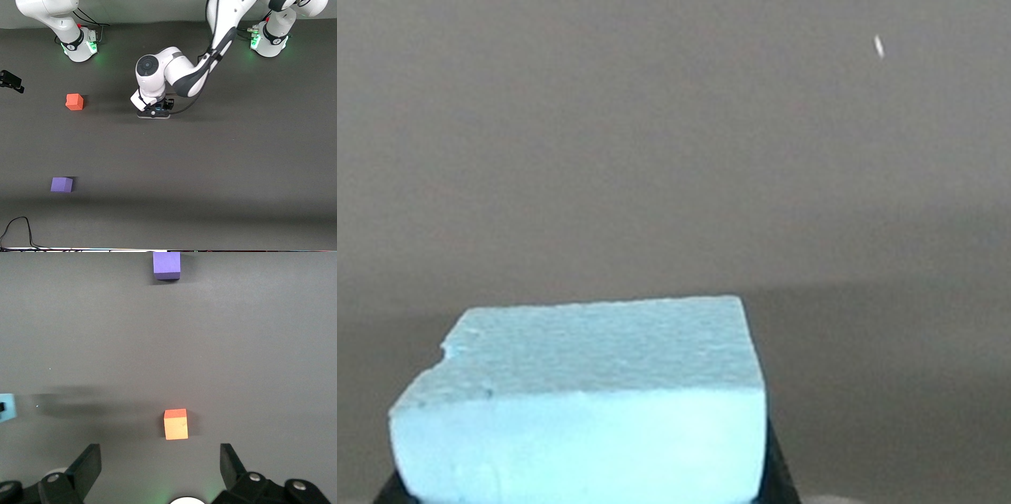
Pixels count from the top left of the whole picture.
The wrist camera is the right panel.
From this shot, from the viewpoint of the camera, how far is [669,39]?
0.248m

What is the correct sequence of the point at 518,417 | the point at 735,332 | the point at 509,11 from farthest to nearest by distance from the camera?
the point at 509,11 → the point at 735,332 → the point at 518,417

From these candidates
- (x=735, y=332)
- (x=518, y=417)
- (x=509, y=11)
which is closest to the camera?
(x=518, y=417)

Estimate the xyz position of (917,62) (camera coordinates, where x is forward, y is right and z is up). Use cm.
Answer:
(25.0, 7.4, 5.8)

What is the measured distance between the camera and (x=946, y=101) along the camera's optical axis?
0.831 feet

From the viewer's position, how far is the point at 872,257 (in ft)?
0.871

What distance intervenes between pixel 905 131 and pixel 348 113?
0.173 metres

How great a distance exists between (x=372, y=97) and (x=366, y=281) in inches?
2.34

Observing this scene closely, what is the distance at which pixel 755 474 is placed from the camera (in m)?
0.128

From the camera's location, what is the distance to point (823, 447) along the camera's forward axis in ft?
0.924

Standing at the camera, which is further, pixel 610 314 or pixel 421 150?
pixel 421 150

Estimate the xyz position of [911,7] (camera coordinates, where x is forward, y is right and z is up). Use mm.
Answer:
(246, 72, 74)

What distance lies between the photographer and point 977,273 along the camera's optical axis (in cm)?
26.7

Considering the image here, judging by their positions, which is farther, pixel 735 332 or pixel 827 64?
pixel 827 64

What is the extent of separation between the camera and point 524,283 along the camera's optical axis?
0.267 m

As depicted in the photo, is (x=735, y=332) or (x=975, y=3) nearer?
(x=735, y=332)

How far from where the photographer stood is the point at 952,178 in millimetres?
259

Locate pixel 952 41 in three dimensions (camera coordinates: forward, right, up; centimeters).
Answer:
(24.9, 8.4, 6.4)

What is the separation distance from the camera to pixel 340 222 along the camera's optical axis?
0.857 feet

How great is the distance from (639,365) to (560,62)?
14.1cm

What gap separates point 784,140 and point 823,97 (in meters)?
0.018

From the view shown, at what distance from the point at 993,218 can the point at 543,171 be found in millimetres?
142

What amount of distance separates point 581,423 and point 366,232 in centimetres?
16.5
